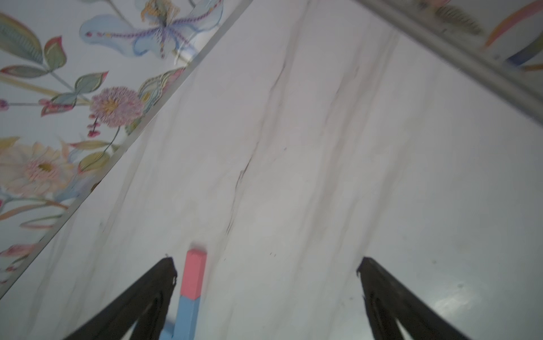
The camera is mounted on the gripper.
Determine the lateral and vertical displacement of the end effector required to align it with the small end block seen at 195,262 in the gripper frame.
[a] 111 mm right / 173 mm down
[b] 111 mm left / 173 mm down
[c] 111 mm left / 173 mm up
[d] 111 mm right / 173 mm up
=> [b] 111 mm left / 173 mm down
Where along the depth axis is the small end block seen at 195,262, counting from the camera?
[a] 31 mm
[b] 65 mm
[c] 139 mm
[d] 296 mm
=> [d] 296 mm
